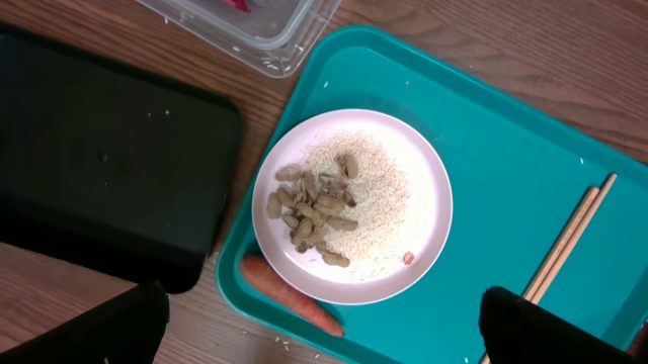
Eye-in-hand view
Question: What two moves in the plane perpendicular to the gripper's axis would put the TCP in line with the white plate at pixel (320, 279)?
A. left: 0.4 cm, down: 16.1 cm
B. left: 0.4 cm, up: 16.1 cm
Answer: A. left: 0.4 cm, down: 16.1 cm

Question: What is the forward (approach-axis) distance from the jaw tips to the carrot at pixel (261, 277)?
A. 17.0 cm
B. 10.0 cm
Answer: A. 17.0 cm

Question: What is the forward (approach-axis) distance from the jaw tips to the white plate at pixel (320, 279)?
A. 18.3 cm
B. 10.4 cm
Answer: A. 18.3 cm

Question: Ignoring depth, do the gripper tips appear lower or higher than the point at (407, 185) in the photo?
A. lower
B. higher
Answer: A. lower

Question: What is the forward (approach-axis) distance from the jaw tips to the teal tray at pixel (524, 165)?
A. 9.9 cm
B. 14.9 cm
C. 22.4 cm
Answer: C. 22.4 cm

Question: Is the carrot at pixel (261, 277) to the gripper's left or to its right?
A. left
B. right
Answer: A. left

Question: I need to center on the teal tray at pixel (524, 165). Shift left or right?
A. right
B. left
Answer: A. right

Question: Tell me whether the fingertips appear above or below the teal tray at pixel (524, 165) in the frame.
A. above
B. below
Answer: B. below

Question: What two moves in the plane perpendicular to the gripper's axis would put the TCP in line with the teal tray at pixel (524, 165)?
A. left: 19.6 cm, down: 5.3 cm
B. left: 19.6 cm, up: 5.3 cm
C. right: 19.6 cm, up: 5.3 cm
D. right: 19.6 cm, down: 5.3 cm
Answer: D. right: 19.6 cm, down: 5.3 cm

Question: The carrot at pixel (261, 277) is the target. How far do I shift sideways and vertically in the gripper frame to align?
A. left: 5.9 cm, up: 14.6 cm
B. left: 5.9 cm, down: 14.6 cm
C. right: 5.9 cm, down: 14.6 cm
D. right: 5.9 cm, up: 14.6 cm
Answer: B. left: 5.9 cm, down: 14.6 cm

